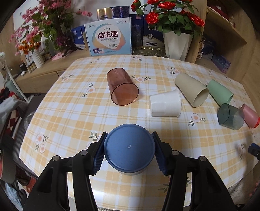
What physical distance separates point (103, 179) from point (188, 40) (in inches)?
24.67

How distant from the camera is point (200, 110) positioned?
249 millimetres

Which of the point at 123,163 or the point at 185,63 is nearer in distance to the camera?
the point at 123,163

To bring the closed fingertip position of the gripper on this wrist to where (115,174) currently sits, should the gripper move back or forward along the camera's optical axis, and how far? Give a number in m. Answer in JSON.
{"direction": "forward", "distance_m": 0.031}

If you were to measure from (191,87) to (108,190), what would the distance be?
31.5 cm

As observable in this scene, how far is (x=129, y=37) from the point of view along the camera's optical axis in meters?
0.466

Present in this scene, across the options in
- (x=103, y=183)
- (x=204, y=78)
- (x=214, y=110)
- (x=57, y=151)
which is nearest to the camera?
(x=103, y=183)

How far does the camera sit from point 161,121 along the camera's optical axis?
0.233m

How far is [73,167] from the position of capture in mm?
56

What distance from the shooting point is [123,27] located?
417 millimetres

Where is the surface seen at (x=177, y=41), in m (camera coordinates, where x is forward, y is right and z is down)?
(0.381, 0.241, -0.334)

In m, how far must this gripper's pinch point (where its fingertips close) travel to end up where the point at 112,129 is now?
0.102

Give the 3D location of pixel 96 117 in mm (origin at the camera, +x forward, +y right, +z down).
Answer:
(244, -82, 24)

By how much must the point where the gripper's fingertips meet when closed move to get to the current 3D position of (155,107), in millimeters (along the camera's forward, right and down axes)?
(79, 55, -36)

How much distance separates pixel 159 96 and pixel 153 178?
17.0 cm

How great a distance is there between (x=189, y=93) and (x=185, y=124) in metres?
0.084

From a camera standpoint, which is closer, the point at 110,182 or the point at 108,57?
the point at 110,182

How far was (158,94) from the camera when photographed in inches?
8.54

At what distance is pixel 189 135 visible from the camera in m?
0.205

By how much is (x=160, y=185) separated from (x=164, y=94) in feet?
0.635

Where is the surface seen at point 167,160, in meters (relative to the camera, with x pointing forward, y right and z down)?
(0.069, 0.031, 0.042)

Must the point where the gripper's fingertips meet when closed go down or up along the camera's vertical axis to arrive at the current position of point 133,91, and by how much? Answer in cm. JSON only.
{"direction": "up", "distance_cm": 7.3}

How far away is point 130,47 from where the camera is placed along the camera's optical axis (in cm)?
52.2

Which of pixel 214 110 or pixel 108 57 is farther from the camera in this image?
pixel 108 57

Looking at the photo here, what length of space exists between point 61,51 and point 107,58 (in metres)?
0.648

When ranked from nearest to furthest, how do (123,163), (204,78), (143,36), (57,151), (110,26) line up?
(123,163), (57,151), (204,78), (110,26), (143,36)

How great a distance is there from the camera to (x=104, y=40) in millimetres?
485
